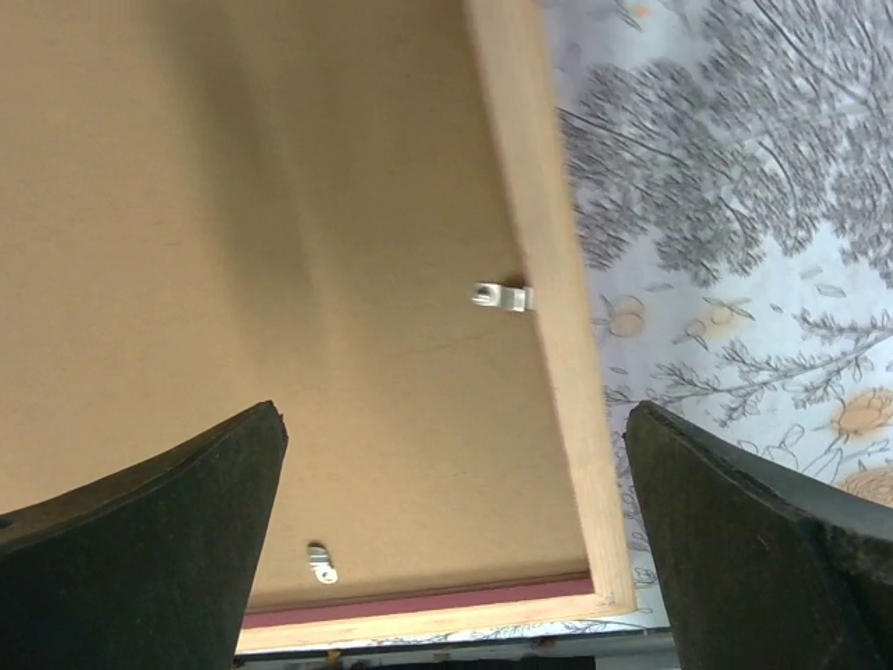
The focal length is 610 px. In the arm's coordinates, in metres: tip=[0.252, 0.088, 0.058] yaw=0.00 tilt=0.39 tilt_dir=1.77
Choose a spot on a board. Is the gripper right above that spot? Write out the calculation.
Board: pixel (138, 210)
Where the gripper would land: (468, 314)
Error right in the picture: about -0.104 m
Error up in the picture: about 0.034 m
Picture right, in the arm's axes = (cos(yaw), sin(yaw)) = (cos(0.00), sin(0.00)) = (1.000, 0.000)
Picture up, in the arm's axes = (-sin(yaw), cos(yaw)) = (0.000, 1.000)
Move = error right * picture right + error up * picture up = -0.104 * (1.000, 0.000) + 0.034 * (0.000, 1.000) = (-0.104, 0.034) m
New position = tip + move = (0.252, 0.088) + (-0.104, 0.034) = (0.148, 0.122) m
Distance to move = sqrt((-0.104)^2 + 0.034^2) = 0.109 m
Lined up (within 0.02 m)? 0.109 >= 0.02, so no
